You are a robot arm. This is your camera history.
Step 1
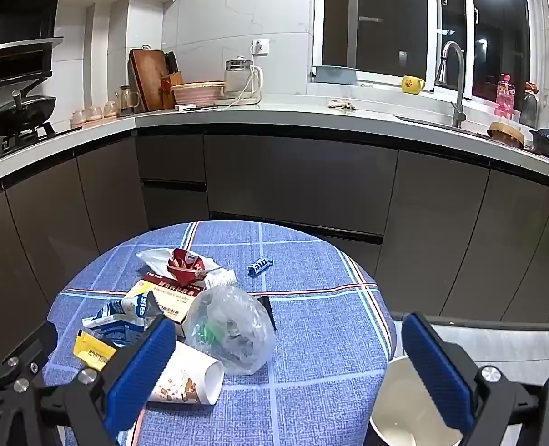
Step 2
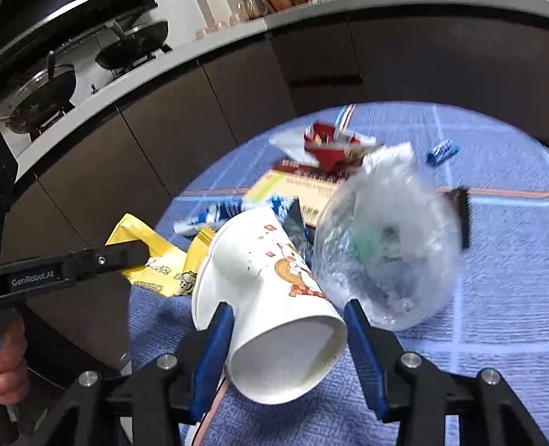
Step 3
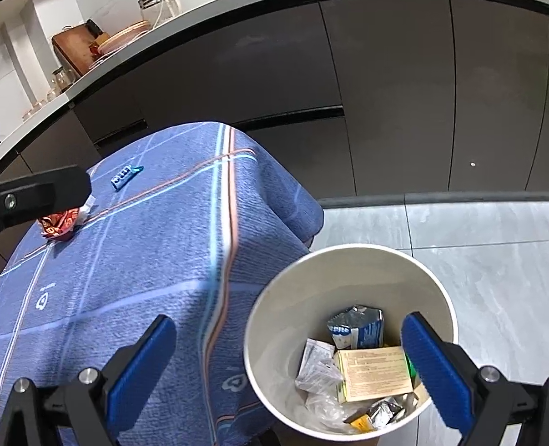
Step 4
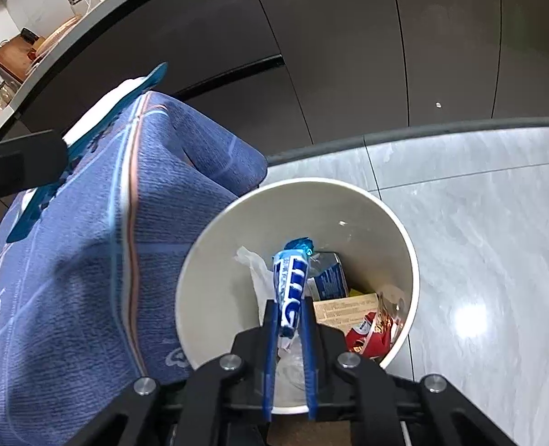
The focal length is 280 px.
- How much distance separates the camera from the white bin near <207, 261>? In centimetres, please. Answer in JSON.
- {"result_cm": 26.1}
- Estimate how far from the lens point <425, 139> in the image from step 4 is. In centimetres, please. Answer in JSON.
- {"result_cm": 84.4}
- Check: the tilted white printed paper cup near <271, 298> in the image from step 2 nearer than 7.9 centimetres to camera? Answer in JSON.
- {"result": false}
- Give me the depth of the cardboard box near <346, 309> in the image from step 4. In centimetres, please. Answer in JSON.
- {"result_cm": 32.6}
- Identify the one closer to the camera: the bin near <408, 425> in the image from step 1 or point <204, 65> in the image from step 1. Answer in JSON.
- {"result": "bin near <408, 425> in the image from step 1"}
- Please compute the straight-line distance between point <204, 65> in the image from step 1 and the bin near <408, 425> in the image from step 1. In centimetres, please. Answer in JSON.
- {"result_cm": 179.4}
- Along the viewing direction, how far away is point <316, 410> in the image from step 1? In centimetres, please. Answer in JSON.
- {"result_cm": 24.6}
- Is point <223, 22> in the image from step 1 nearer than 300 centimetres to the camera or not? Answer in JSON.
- {"result": true}
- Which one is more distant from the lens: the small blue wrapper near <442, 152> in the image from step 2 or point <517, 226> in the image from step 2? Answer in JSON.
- {"result": "small blue wrapper near <442, 152> in the image from step 2"}
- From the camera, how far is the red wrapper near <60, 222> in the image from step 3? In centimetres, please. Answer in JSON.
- {"result_cm": 32.3}
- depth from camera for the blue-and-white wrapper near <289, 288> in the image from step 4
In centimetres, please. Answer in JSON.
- {"result_cm": 12.4}
